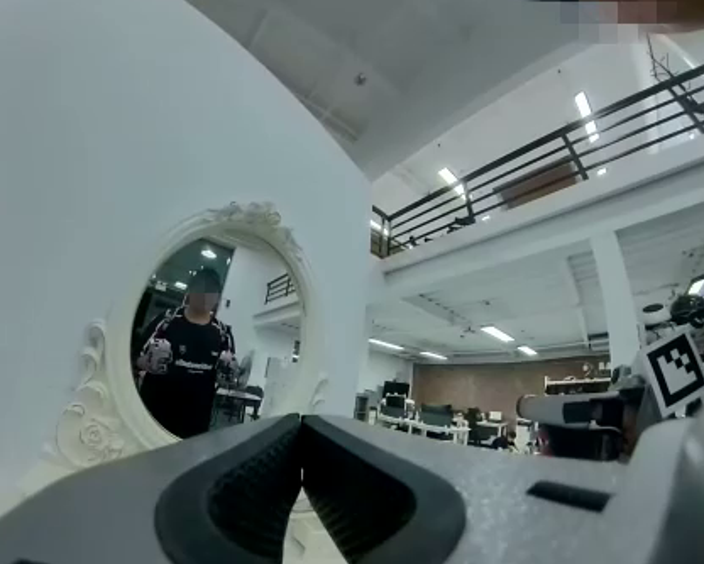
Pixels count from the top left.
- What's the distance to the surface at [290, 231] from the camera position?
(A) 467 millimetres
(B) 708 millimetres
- B
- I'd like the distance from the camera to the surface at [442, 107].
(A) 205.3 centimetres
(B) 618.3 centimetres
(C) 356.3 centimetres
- C
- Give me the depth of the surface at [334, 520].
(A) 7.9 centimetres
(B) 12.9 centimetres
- A
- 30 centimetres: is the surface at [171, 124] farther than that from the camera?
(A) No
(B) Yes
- B
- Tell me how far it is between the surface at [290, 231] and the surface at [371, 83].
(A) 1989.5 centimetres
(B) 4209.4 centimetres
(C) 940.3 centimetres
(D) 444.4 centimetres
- D
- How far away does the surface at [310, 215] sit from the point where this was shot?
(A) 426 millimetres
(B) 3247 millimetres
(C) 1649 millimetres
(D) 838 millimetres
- D
